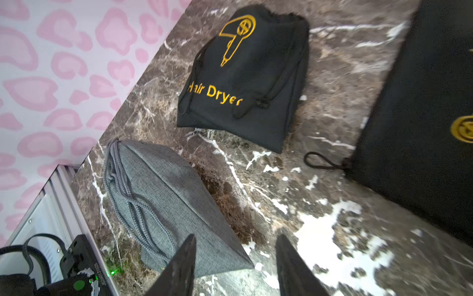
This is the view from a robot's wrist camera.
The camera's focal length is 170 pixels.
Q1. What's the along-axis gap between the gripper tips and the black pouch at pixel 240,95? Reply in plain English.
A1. Ignoring sideways offset, the black pouch at pixel 240,95 is ahead of the fingertips along the gripper's pointing direction by 16.6 cm.

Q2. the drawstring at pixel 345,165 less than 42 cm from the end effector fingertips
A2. yep

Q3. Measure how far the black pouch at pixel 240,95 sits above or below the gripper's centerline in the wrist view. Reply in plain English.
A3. The up/down move of the end effector in its own frame that lines it up with the black pouch at pixel 240,95 is 4.9 cm up.

